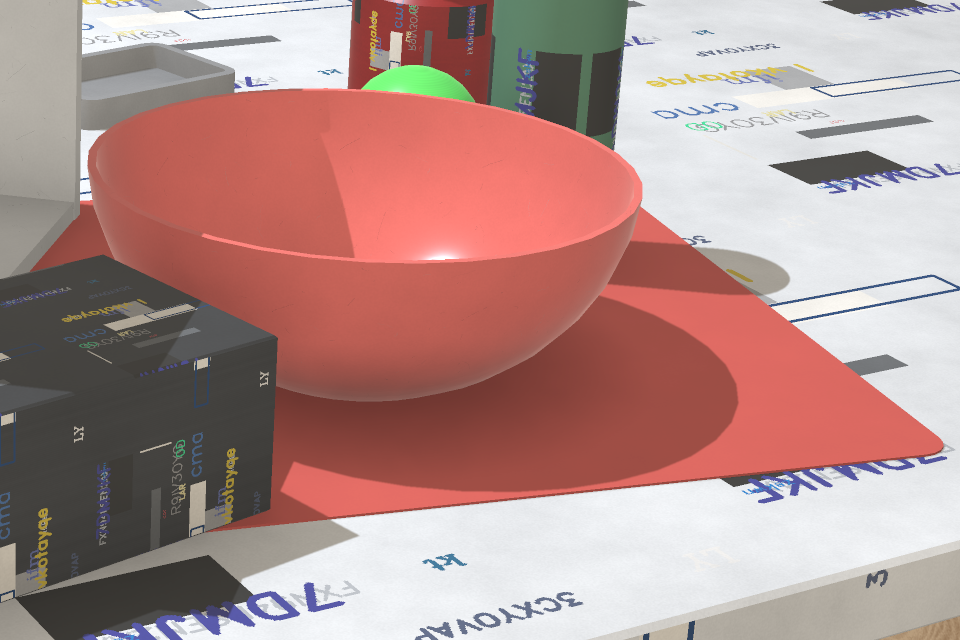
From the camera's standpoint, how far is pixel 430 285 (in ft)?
2.584

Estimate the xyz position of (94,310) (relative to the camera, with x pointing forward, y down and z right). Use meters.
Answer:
(0.758, -0.003, -0.119)

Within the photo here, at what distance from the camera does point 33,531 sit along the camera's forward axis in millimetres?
704

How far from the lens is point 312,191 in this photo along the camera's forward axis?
958 millimetres

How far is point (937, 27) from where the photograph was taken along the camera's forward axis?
1.431 meters

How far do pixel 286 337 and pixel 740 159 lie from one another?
1.351 feet

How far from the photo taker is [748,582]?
0.752 m

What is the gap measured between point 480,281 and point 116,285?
0.117 metres

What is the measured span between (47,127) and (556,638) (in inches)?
15.36

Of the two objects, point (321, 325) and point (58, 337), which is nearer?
point (58, 337)

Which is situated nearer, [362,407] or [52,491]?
[52,491]

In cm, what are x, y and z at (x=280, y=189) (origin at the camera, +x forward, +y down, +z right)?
(95.4, -5.1, -7.8)

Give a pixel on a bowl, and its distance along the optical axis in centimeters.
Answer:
[369, 207], 96.1 centimeters

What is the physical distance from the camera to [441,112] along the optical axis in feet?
3.145

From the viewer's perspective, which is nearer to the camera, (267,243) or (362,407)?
(362,407)

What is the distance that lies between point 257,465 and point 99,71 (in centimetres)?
48.4

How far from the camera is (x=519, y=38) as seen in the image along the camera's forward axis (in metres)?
0.957

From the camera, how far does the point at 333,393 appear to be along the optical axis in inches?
32.97
